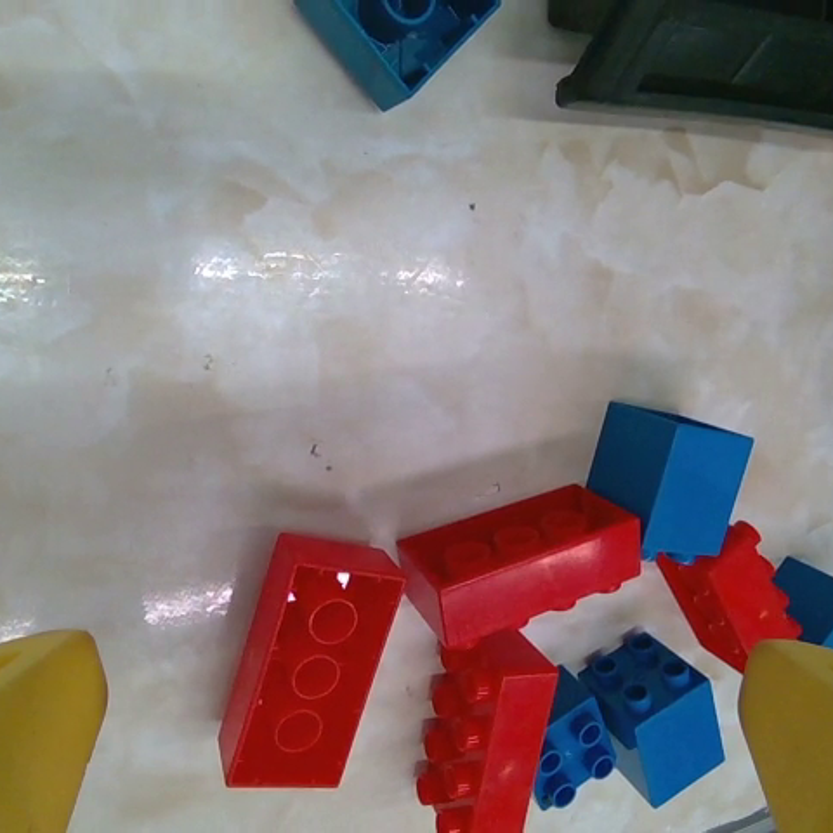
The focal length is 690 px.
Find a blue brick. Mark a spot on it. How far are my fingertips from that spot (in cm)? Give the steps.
Where the fingertips would meet: at (423, 671), depth ~ 9.4 cm
Blue brick: at (655, 698), depth ~ 22.2 cm
Forward = object depth - fingertip depth = 22.2 - 9.4 = 12.8 cm
Right of the fingertips ~ 7.7 cm
Down from the fingertips ~ 5.6 cm
Straight-line distance = sqrt(forward**2 + right**2 + down**2) = sqrt(12.8**2 + 7.7**2 + 5.6**2) = 16.0 cm
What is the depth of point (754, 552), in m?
0.22
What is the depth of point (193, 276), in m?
0.17
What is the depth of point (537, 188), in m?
0.19
